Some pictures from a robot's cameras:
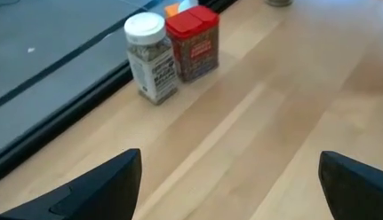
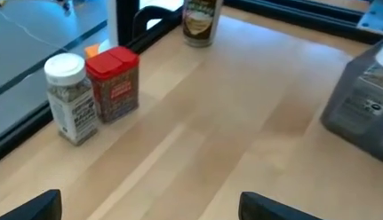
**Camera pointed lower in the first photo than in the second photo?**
yes

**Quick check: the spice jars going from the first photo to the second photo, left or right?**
left

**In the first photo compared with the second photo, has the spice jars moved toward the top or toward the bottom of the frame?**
toward the top

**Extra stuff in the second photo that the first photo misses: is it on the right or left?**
right

